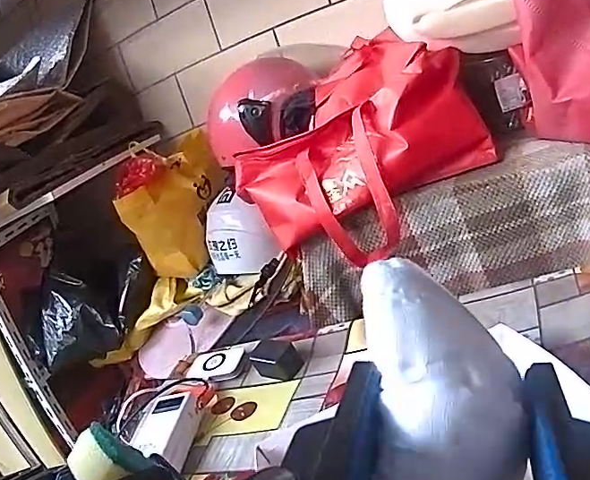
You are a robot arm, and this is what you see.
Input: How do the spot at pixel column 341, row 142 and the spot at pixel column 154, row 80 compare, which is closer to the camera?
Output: The closer one is the spot at pixel column 341, row 142.
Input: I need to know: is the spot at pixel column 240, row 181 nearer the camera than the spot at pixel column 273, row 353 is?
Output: No
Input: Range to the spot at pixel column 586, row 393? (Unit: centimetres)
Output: Close to 41.2 centimeters.
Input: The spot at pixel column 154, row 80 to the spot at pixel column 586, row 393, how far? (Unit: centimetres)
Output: Estimated: 118.9 centimeters.
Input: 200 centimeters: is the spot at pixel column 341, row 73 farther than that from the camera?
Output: No
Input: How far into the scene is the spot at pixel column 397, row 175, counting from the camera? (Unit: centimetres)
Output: Depth: 78.9 centimeters.
